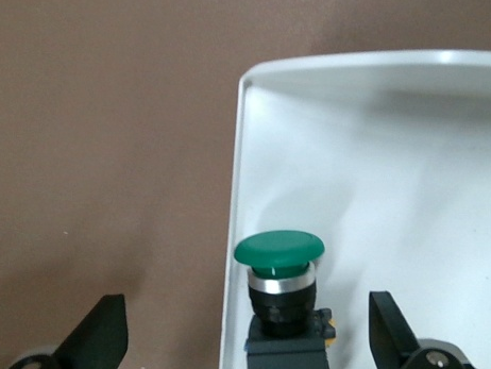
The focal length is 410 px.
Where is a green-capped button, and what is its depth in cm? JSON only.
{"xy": [277, 254], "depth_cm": 16.0}
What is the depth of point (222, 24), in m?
0.277
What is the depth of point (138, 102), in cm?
28.2
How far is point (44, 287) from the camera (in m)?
0.289
